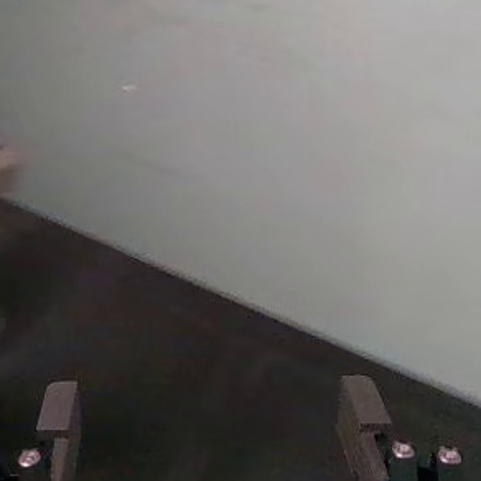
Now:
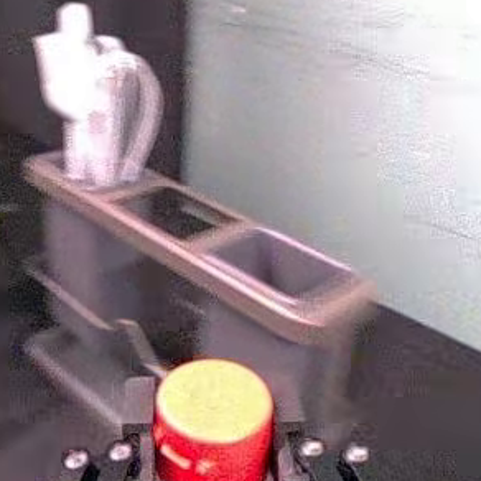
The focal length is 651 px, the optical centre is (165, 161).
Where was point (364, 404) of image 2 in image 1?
[42, 329]
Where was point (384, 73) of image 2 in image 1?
out of view
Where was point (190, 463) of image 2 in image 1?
out of view
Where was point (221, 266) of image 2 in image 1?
out of view
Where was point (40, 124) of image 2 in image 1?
out of view
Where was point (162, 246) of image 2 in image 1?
out of view
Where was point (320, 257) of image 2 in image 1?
out of view
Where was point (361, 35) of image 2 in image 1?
out of view
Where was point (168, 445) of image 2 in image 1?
out of view
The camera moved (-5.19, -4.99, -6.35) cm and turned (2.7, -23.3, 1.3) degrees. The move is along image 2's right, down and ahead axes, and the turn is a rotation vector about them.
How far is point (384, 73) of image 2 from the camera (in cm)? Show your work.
Same point in image 1: out of view, so can't triangulate
Estimated depth: about 84.7 cm
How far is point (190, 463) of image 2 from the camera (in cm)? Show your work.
Same point in image 1: out of view, so can't triangulate
Estimated depth: about 13.7 cm
